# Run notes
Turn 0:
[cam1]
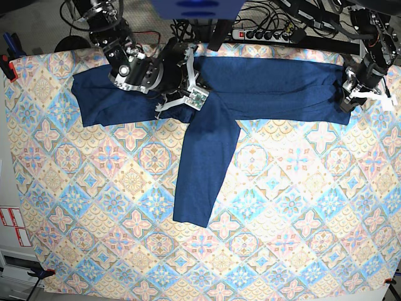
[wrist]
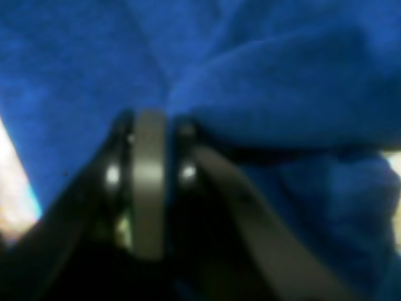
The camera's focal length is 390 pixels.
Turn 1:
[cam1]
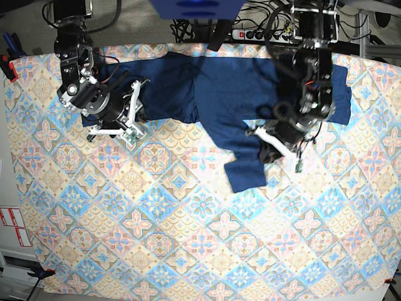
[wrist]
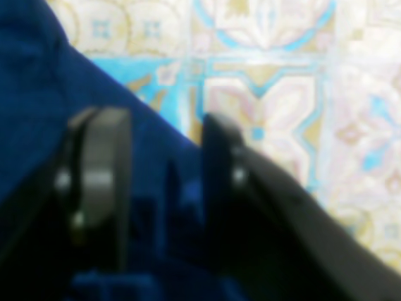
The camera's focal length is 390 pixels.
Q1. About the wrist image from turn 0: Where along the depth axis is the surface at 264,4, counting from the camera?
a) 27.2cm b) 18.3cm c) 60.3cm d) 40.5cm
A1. b

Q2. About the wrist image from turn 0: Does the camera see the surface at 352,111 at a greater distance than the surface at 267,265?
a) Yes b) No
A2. a

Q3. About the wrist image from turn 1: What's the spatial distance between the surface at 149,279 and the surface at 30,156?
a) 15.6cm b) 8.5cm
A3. b

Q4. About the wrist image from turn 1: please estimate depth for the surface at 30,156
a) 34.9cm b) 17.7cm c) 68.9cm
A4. b

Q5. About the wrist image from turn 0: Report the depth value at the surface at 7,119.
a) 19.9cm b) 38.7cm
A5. a

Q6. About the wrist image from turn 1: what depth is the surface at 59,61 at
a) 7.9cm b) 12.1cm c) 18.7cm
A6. c

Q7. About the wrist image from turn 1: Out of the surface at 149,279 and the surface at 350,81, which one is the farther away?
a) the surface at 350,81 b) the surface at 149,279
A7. a

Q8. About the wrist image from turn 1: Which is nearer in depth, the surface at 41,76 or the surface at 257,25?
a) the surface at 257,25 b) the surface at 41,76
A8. b

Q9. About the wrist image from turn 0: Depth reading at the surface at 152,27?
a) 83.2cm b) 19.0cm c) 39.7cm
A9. b

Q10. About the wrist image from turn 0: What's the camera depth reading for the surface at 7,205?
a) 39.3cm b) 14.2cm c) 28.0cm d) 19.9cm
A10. d

